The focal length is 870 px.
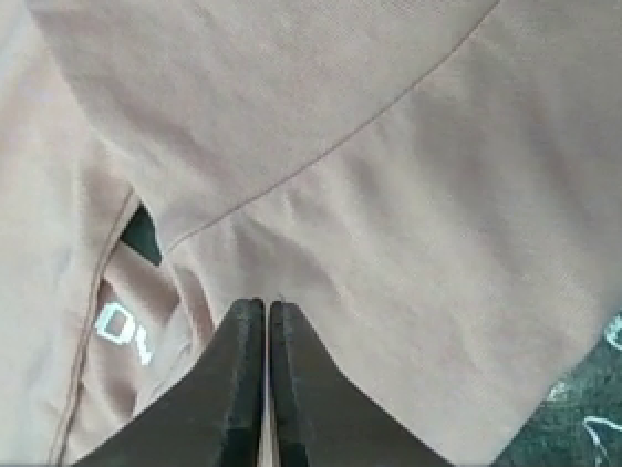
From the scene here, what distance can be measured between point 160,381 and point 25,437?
0.365ft

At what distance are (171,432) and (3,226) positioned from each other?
219mm

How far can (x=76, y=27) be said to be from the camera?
21.5cm

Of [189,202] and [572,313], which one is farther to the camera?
[189,202]

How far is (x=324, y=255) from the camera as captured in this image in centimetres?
20.1

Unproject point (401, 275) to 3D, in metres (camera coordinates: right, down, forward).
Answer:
(0.020, 0.009, 0.193)

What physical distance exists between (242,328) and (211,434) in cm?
4.2

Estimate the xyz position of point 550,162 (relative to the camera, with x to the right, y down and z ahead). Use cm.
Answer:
(4.5, -1.3, 16.6)

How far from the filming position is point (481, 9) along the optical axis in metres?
0.16

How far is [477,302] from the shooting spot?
18.6 cm

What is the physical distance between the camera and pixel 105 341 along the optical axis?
0.27 m

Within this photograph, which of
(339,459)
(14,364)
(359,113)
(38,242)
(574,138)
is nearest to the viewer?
(339,459)

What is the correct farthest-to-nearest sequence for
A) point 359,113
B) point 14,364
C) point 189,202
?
1. point 14,364
2. point 189,202
3. point 359,113

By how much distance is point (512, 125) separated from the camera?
167 mm

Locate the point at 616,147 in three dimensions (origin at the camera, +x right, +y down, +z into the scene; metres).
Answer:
(0.055, -0.016, 0.158)

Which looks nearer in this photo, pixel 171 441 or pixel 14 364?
pixel 171 441

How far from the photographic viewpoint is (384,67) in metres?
0.17

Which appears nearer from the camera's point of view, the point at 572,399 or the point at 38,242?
the point at 572,399

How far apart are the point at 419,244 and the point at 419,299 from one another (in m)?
0.01

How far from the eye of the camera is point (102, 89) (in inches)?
8.42

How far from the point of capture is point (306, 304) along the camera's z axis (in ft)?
0.68
